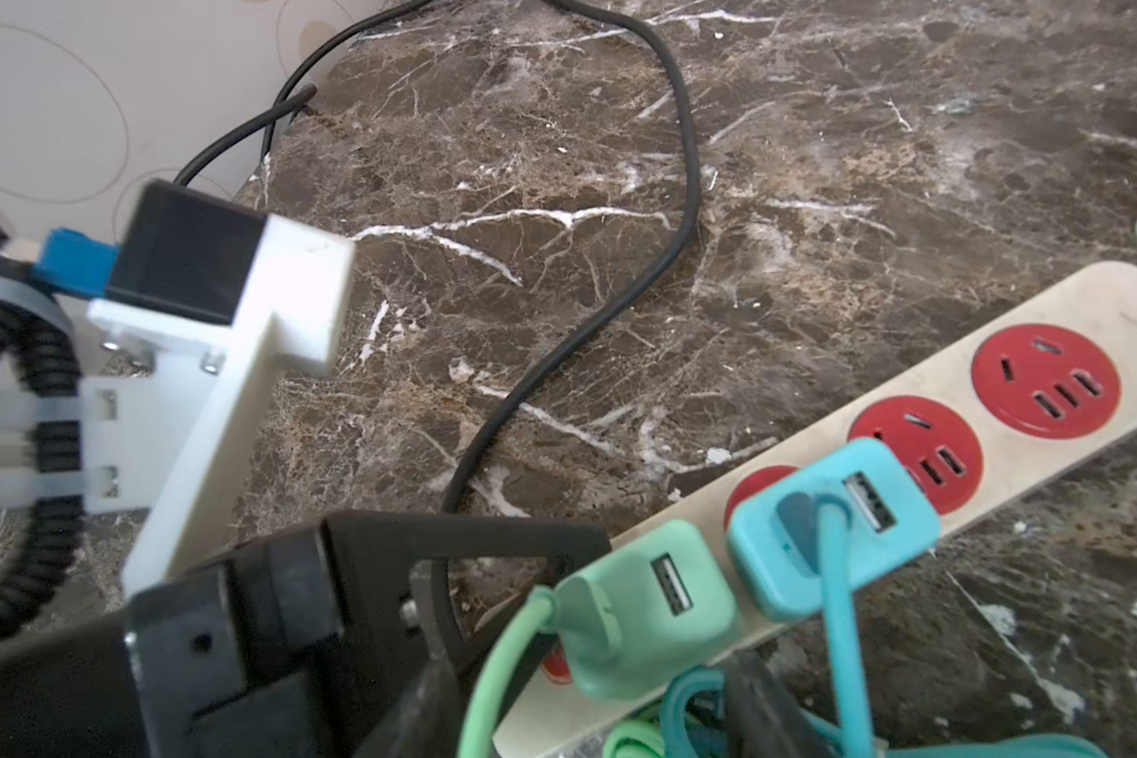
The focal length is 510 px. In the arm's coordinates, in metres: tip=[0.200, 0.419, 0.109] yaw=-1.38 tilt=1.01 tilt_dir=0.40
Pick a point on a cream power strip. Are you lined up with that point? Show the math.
Cream power strip: at (1090, 319)
Where the gripper would land if lowered straight down: (646, 686)
Offset right in the image ≈ 0.139 m
Offset up in the image ≈ 0.092 m
Image right, in the arm's axes = (cos(yaw), sin(yaw)) = (cos(-1.38), sin(-1.38)) = (0.190, -0.982)
Image up, in the arm's axes = (-sin(yaw), cos(yaw)) = (0.982, 0.190)
Move = offset right * image right + offset up * image up = 0.139 * (0.190, -0.982) + 0.092 * (0.982, 0.190) = (0.117, -0.119) m
New position = tip + move = (0.200, 0.419) + (0.117, -0.119) = (0.317, 0.300) m
Distance to move = sqrt(0.117^2 + (-0.119)^2) = 0.167 m
Lined up (within 0.02 m)? 0.167 >= 0.02, so no
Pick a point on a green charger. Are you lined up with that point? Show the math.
Green charger: at (646, 609)
Where the gripper would land if lowered straight down: (646, 686)
Offset right in the image ≈ 0.002 m
Offset up in the image ≈ 0.017 m
Image right, in the arm's axes = (cos(yaw), sin(yaw)) = (cos(-1.38), sin(-1.38)) = (0.190, -0.982)
Image up, in the arm's axes = (-sin(yaw), cos(yaw)) = (0.982, 0.190)
Move = offset right * image right + offset up * image up = 0.002 * (0.190, -0.982) + 0.017 * (0.982, 0.190) = (0.017, 0.001) m
New position = tip + move = (0.200, 0.419) + (0.017, 0.001) = (0.217, 0.420) m
Distance to move = sqrt(0.017^2 + 0.001^2) = 0.017 m
Lined up (within 0.02 m)? 0.017 < 0.02, so yes
